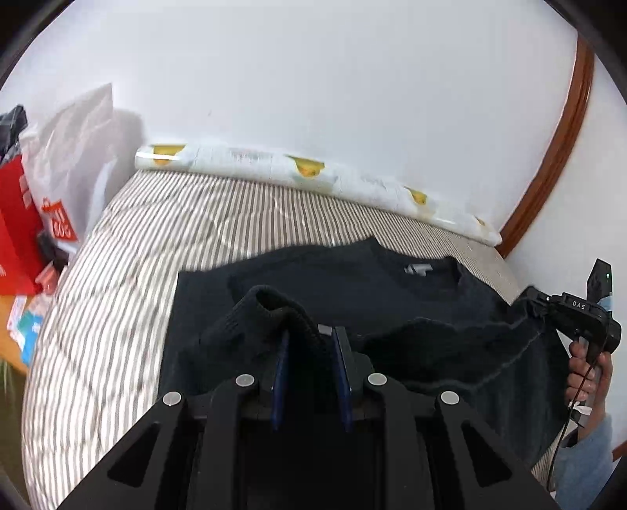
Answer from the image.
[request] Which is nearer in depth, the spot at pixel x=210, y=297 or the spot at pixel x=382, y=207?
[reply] spot at pixel x=210, y=297
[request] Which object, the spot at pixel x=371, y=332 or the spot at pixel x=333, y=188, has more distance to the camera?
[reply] spot at pixel x=333, y=188
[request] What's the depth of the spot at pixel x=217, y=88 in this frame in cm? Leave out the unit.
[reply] 27.3
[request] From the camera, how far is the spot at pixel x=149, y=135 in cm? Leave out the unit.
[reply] 30.3
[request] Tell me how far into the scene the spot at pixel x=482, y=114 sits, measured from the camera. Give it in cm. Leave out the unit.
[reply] 32.5
